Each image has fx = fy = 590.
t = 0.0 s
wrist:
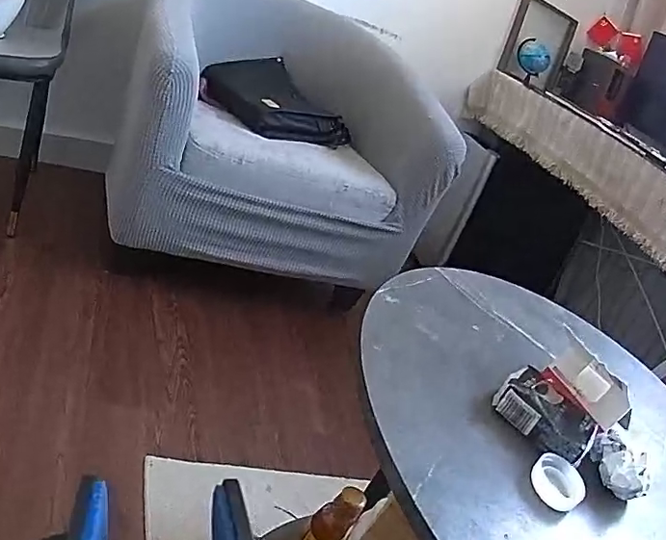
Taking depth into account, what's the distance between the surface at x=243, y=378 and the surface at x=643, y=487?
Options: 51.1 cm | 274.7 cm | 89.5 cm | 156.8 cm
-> 89.5 cm
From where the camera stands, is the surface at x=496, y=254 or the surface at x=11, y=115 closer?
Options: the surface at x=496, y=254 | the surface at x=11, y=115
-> the surface at x=11, y=115
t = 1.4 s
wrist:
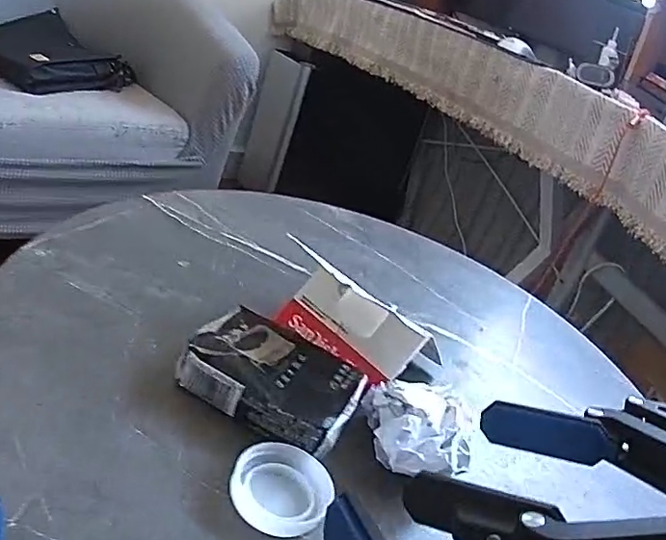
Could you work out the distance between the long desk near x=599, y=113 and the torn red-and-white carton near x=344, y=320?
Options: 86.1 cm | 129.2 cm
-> 86.1 cm
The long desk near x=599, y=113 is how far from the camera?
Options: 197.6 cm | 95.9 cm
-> 95.9 cm
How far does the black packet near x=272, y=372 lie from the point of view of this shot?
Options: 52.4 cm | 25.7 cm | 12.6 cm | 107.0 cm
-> 25.7 cm
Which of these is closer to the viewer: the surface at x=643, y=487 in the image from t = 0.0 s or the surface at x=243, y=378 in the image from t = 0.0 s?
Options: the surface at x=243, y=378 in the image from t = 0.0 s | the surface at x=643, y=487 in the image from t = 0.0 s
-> the surface at x=643, y=487 in the image from t = 0.0 s
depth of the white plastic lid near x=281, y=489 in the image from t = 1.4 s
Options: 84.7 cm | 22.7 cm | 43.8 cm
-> 22.7 cm
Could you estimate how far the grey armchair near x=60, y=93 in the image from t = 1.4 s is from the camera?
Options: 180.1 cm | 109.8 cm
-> 109.8 cm
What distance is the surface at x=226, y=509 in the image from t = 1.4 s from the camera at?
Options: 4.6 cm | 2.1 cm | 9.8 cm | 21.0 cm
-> 21.0 cm
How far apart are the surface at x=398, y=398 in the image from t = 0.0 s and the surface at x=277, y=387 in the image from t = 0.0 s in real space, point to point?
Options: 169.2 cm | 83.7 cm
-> 83.7 cm
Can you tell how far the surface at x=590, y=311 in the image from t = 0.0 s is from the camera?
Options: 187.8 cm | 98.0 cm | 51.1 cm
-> 187.8 cm
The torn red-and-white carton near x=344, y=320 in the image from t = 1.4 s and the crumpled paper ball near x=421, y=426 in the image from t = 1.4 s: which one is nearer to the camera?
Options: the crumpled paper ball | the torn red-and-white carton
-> the crumpled paper ball
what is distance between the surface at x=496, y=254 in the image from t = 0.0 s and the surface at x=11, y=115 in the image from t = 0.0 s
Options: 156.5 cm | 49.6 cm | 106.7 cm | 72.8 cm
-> 156.5 cm
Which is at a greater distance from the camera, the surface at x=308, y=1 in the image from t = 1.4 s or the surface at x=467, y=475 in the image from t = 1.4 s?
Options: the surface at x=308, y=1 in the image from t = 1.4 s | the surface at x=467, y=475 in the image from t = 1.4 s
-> the surface at x=308, y=1 in the image from t = 1.4 s
